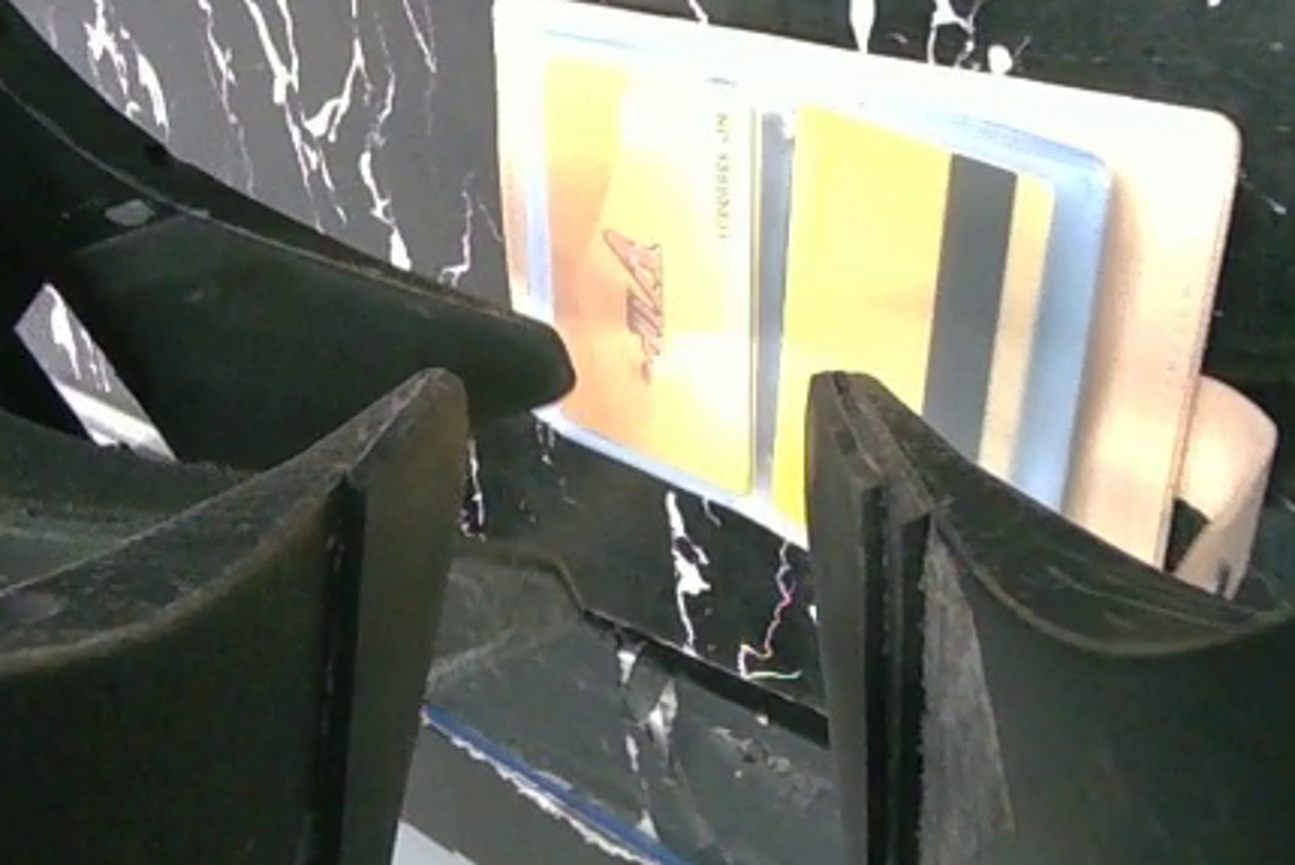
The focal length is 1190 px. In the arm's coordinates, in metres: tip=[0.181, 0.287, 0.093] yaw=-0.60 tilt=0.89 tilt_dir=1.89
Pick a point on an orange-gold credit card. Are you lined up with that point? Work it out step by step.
Orange-gold credit card: pixel (652, 149)
Where the gripper would land, going straight down: (934, 248)
Gap right in the picture ≈ -0.062 m
Gap up in the picture ≈ 0.005 m
Picture right, in the arm's axes = (cos(yaw), sin(yaw)) = (cos(-0.60), sin(-0.60)) = (0.825, -0.565)
Picture up, in the arm's axes = (-sin(yaw), cos(yaw)) = (0.565, 0.825)
Move = gap right · picture right + gap up · picture up = -0.062 · (0.825, -0.565) + 0.005 · (0.565, 0.825) = (-0.048, 0.039) m
Goal = tip + move = (0.181, 0.287) + (-0.048, 0.039) = (0.133, 0.326) m
Length of the move = √((-0.048)² + 0.039²) = 0.062 m
Lined up (within 0.02 m)? 0.062 ≥ 0.02, so no
